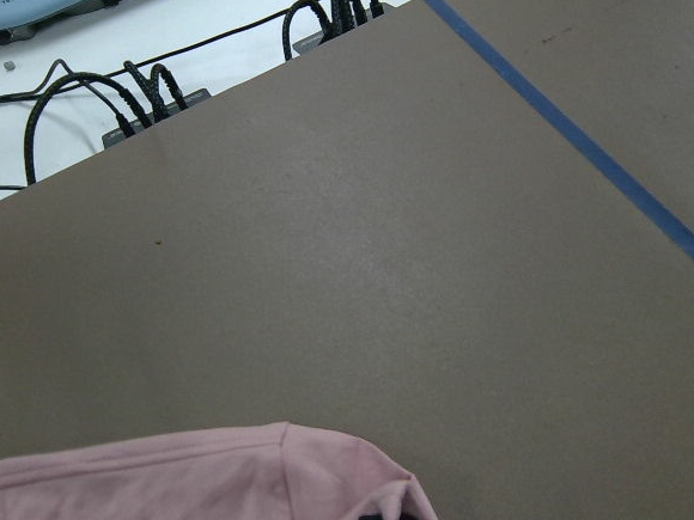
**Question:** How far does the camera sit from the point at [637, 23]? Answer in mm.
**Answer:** 326 mm

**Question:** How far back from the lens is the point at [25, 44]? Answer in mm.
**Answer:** 538 mm

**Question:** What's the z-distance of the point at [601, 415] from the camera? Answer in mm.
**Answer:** 224 mm

